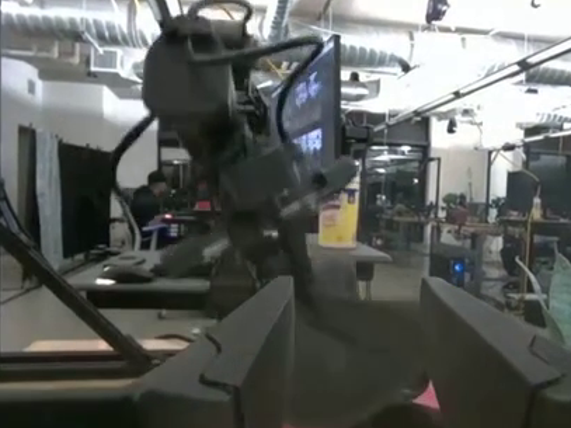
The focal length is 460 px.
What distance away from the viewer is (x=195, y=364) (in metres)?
0.06

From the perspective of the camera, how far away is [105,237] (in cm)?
609.4

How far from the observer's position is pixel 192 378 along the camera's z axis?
59 mm

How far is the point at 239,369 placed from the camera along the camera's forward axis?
62 millimetres

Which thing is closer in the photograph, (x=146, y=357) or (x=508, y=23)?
(x=146, y=357)

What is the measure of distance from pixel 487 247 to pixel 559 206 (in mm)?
868

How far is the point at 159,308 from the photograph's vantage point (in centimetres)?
107.1

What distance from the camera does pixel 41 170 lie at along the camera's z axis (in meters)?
5.24

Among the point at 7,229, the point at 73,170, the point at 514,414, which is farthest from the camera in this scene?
the point at 73,170

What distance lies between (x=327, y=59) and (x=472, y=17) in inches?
149.46

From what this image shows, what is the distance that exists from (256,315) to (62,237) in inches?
237.12

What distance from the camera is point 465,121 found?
5.21m

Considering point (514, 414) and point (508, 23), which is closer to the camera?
point (514, 414)

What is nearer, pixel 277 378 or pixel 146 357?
pixel 277 378

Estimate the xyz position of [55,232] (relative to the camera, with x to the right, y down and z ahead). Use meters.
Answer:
(-2.648, 0.213, 5.401)

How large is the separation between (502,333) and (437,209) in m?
5.47

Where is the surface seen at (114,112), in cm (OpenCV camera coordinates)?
(-192.4, -114.3, 525.9)

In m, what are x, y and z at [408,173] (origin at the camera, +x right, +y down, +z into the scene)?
(1.497, -0.490, 5.365)

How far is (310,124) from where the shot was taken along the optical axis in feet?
3.88

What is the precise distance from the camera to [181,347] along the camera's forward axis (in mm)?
803

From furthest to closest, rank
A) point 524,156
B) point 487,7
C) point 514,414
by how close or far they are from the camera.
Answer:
point 524,156 → point 487,7 → point 514,414

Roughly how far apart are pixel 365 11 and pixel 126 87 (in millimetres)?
2767

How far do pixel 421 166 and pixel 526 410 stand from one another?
5.54m
